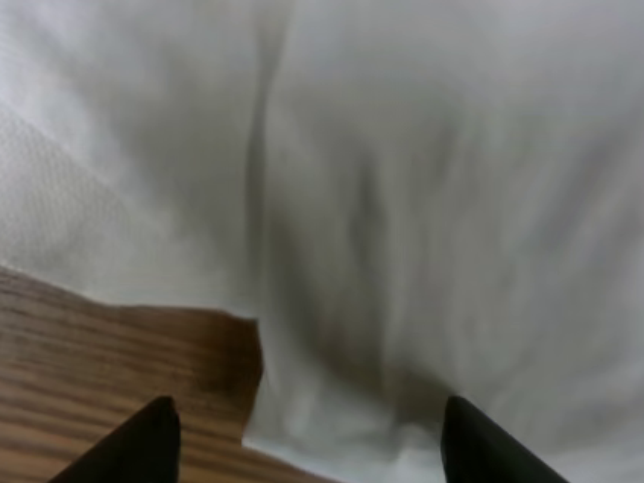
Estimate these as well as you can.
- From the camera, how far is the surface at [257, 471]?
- 4.7 inches
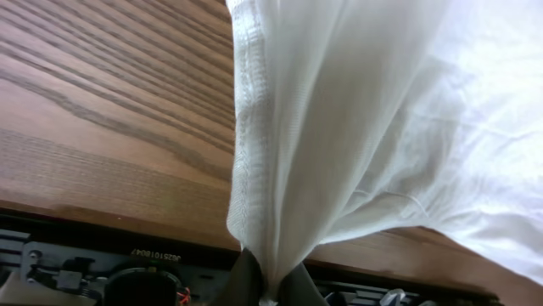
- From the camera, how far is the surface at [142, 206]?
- 9.6 inches
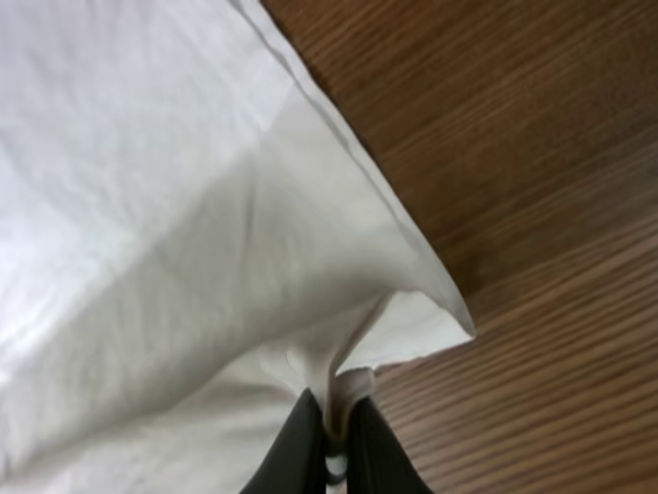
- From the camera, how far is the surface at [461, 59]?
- 6.9 inches
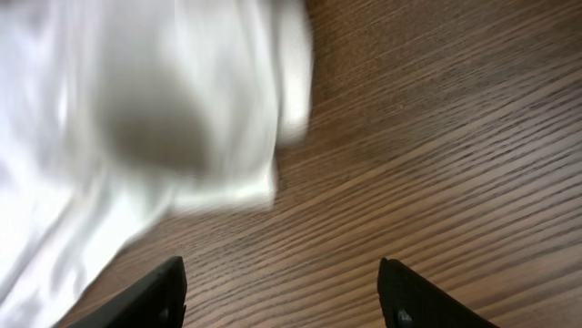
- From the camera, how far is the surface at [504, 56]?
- 5.9 inches
